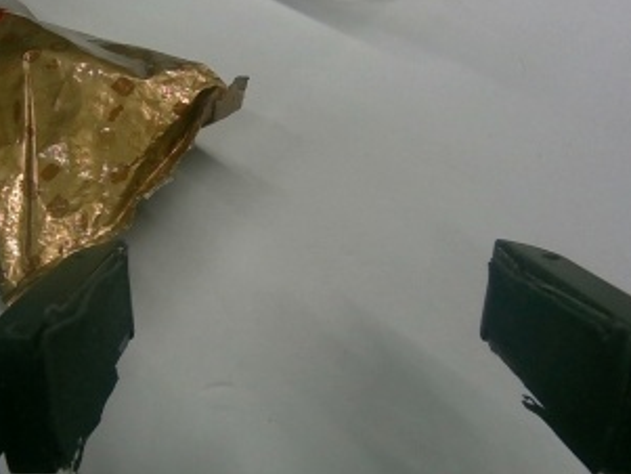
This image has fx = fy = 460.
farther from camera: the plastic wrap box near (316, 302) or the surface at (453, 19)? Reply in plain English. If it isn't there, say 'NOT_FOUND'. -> NOT_FOUND
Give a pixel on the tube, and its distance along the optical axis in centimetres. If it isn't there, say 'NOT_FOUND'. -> NOT_FOUND
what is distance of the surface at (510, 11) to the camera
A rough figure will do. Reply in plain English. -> The camera is 21 cm from the surface at (510, 11).
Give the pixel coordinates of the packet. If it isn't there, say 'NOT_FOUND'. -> (34, 145)
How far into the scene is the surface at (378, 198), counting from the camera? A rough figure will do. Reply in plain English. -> Maybe 16 cm.
